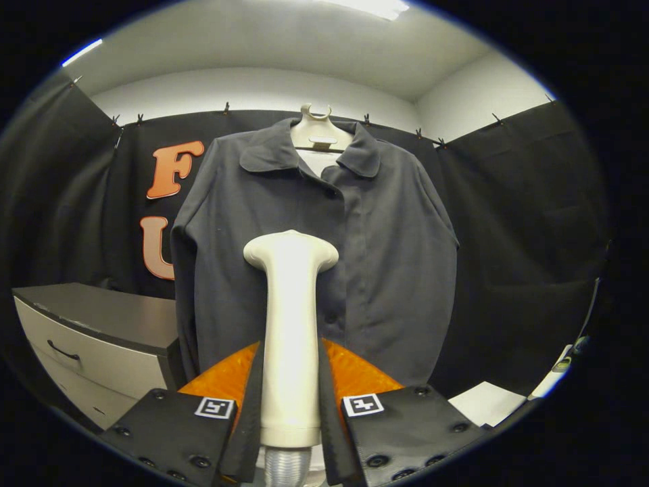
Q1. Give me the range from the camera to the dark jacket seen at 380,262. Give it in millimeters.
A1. 320

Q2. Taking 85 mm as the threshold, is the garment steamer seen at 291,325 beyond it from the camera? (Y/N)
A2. Y

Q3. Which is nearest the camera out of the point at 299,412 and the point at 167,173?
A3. point at 299,412

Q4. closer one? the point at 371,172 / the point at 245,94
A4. point at 371,172

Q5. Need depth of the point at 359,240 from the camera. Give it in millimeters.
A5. 320

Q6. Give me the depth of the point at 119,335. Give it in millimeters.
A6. 192

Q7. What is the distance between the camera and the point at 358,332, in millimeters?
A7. 288

